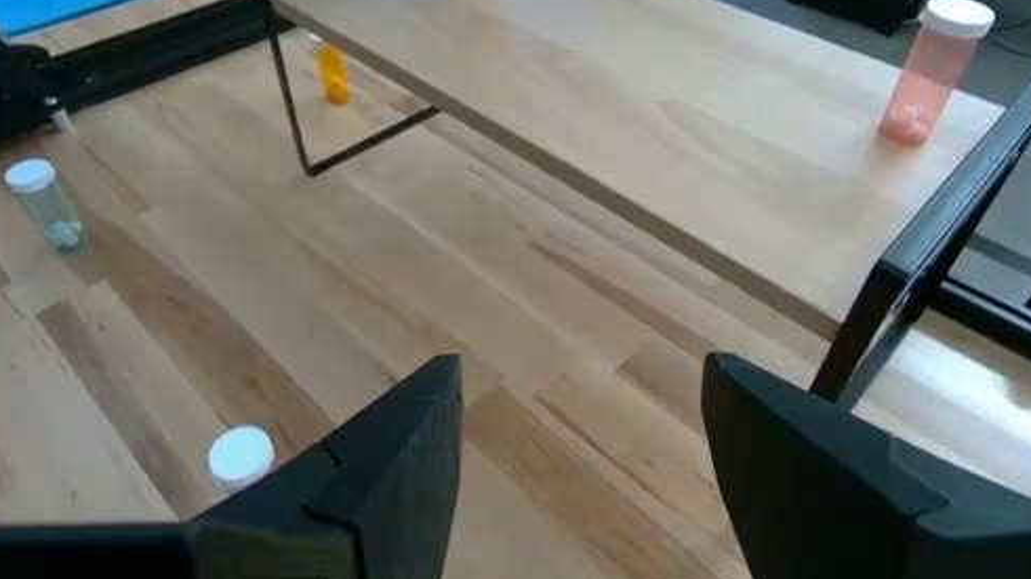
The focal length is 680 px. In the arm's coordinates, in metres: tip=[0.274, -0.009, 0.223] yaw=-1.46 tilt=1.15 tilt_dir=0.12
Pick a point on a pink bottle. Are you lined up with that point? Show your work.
Pink bottle: pixel (958, 20)
Where the gripper would land if it went straight down: below the image
Offset right in the image ≈ 0.167 m
Offset up in the image ≈ 0.209 m
Image right, in the arm's axes = (cos(yaw), sin(yaw)) = (cos(-1.46), sin(-1.46)) = (0.111, -0.994)
Image up, in the arm's axes = (-sin(yaw), cos(yaw)) = (0.994, 0.111)
Move = offset right × image right + offset up × image up = 0.167 × (0.111, -0.994) + 0.209 × (0.994, 0.111) = (0.226, -0.143) m
Goal = tip + move = (0.274, -0.009) + (0.226, -0.143) = (0.500, -0.152) m
Distance to move = √(0.226² + (-0.143)²) = 0.267 m
Lined up (within 0.02 m)? 0.267 ≥ 0.02, so no
